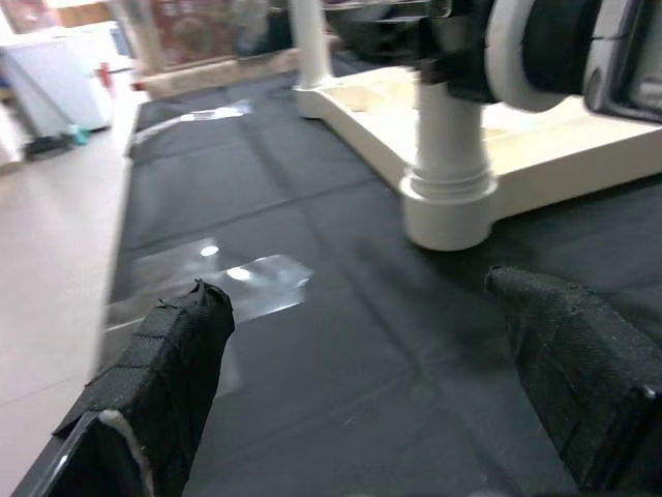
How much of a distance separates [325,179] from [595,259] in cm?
22.5

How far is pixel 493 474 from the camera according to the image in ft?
0.52

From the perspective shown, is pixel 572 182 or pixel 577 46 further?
pixel 572 182

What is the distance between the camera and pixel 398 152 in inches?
12.96

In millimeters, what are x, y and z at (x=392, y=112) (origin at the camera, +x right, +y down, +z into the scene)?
(67, -157, 477)

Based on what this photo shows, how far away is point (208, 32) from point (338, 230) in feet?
3.03

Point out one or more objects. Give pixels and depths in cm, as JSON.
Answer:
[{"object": "socket", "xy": [447, 207], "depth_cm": 25.0}]

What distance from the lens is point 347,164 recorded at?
15.95 inches

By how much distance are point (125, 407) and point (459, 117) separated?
21.4 centimetres

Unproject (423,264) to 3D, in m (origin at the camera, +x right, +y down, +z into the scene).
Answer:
(0.057, 0.009, 0.265)

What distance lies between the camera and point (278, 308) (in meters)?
0.25

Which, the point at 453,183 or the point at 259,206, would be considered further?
the point at 259,206

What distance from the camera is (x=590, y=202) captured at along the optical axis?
29.1 cm

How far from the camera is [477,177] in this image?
245 mm

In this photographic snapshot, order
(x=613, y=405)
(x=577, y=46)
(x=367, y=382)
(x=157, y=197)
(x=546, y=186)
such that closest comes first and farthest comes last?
1. (x=613, y=405)
2. (x=577, y=46)
3. (x=367, y=382)
4. (x=546, y=186)
5. (x=157, y=197)

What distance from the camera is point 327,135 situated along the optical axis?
475 mm

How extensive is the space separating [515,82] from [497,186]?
0.320ft

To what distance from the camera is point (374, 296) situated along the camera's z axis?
247mm
